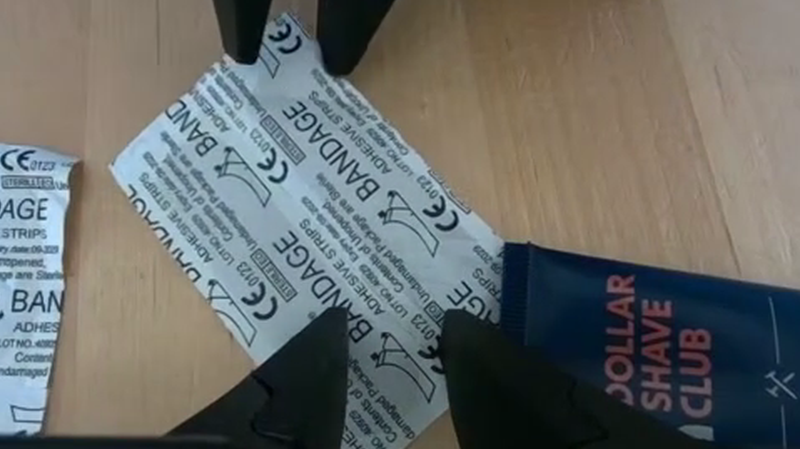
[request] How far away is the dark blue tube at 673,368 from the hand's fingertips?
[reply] 1.9 inches
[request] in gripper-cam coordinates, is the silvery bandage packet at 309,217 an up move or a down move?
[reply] Up
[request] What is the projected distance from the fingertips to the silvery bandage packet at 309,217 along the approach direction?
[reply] 0.5 inches
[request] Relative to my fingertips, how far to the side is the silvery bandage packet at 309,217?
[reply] Left 0.7 inches
